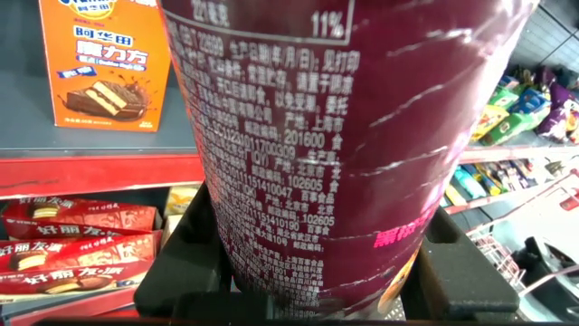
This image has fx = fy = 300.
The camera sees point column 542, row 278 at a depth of 148.6cm.
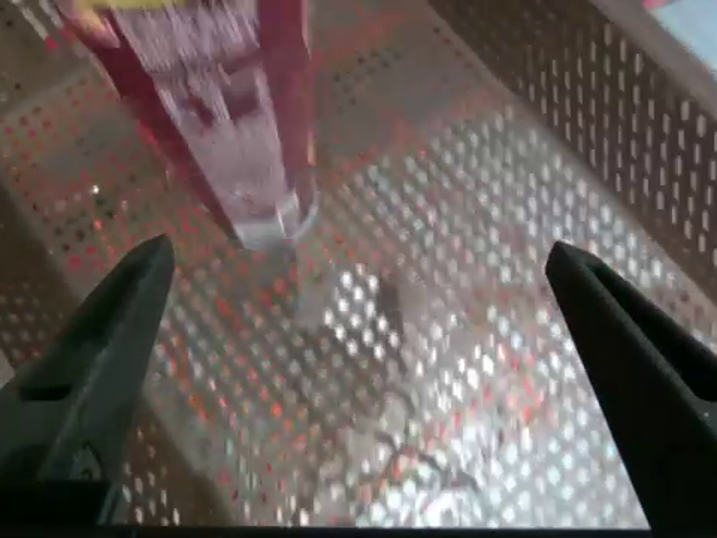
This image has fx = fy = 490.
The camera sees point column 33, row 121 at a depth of 29.8cm.
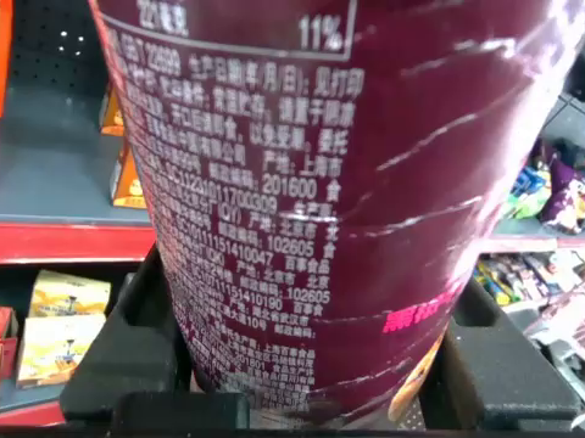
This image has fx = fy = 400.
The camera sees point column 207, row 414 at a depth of 6.5cm.
